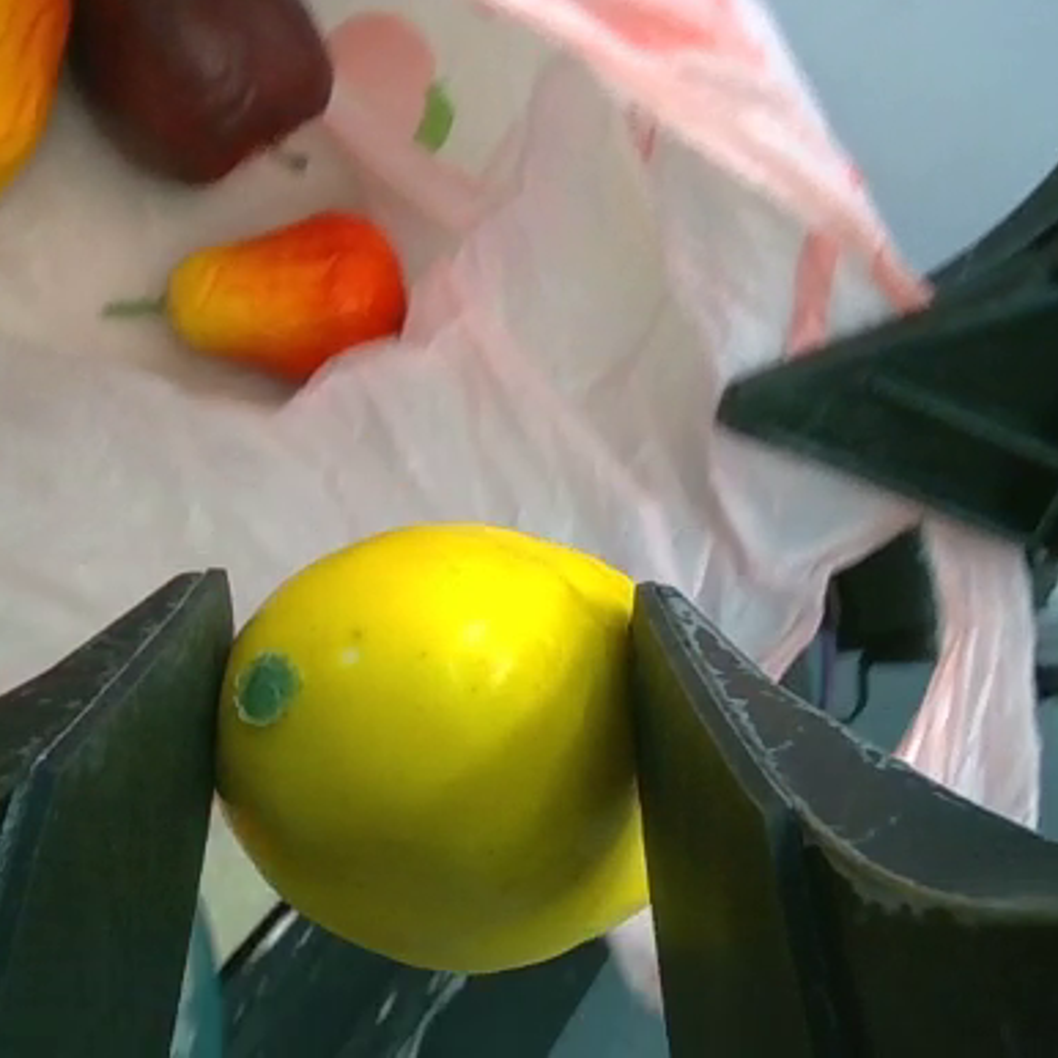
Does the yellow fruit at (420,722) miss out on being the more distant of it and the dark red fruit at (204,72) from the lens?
Yes

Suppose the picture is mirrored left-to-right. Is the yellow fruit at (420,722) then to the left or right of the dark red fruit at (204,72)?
Left

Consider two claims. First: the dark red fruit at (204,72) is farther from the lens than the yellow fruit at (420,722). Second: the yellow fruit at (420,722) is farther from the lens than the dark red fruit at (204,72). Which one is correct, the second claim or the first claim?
The first claim

